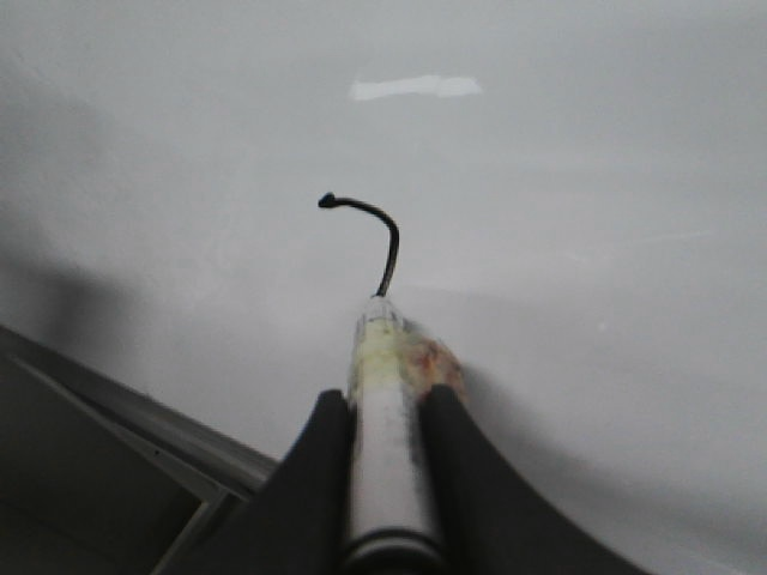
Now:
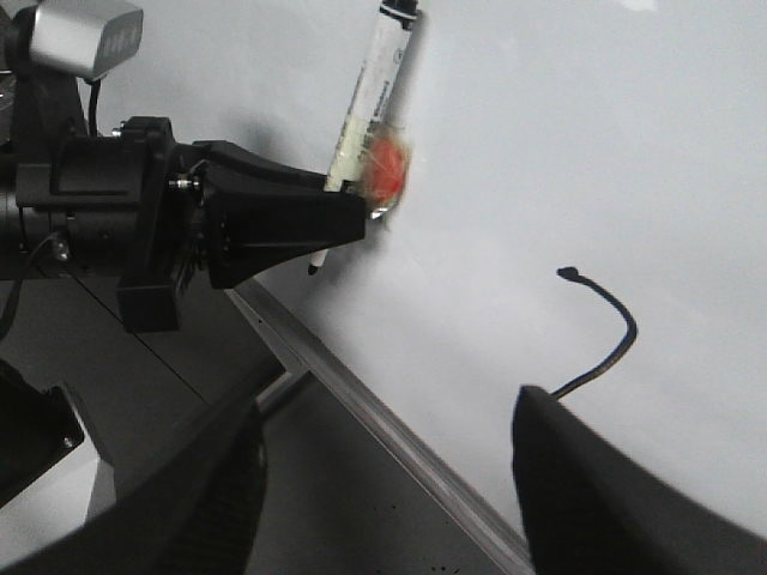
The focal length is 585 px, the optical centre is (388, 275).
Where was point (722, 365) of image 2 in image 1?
[466, 216]
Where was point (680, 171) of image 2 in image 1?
[367, 37]
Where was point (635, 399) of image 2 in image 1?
[413, 294]
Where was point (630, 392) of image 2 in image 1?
[407, 288]
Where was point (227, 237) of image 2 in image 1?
moved
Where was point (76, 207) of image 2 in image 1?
moved
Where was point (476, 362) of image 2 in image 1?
[273, 332]
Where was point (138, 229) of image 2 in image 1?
moved
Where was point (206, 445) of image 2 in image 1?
on the gripper
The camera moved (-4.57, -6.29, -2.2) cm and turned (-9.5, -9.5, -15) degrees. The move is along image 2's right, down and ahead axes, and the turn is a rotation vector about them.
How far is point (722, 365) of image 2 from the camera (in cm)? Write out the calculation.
In image 1: (466, 216)
Lens distortion: small
With the camera's turn undone = (466, 216) rotated by (9.5, 9.5, 15) degrees = (598, 149)
Disparity in y = 149 - 365 = -216 px
Pixels from centre = 149 - 275 = -126 px
Depth = (focal length · move down - pixels from centre · move ahead) / disparity = (585 · (-6.29) - (-126) · (-2.2)) / (-216) = (-3679.65 - 277.2) / (-216) = -3956.85 / (-216) = 18.3 cm
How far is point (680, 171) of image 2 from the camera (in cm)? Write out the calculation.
In image 1: (367, 37)
Lens distortion: small
With the camera's turn undone = (367, 37) rotated by (9.5, 9.5, 15) degrees = (549, -74)
Disparity in y = -74 - 171 = -245 px
Pixels from centre = -74 - 275 = -349 px
Depth = (focal length · move down - pixels from centre · move ahead) / disparity = (585 · (-6.29) - (-349) · (-2.2)) / (-245) = (-3679.65 - 767.8) / (-245) = -4447.45 / (-245) = 18.2 cm
